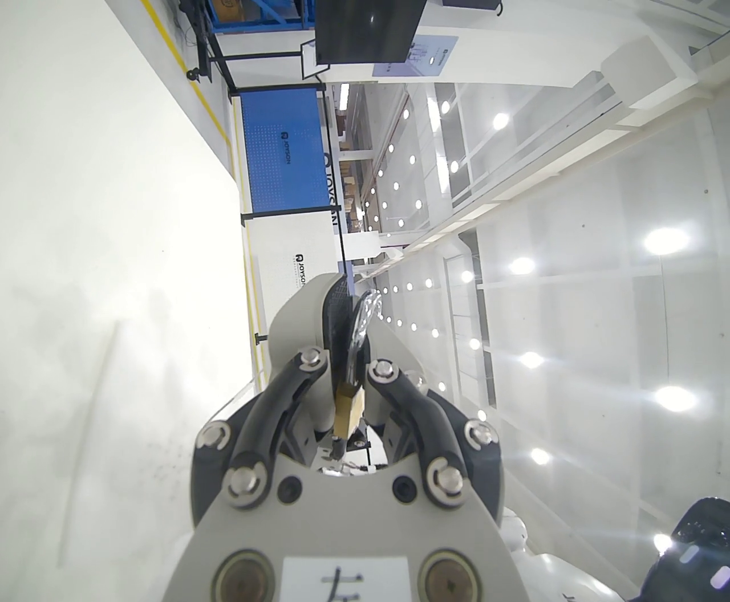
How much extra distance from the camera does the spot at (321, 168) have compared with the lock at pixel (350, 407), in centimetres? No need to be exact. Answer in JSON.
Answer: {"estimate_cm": 215}
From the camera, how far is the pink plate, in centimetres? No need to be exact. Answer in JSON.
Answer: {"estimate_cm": null}
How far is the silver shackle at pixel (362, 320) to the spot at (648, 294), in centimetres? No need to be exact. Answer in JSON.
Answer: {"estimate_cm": 433}
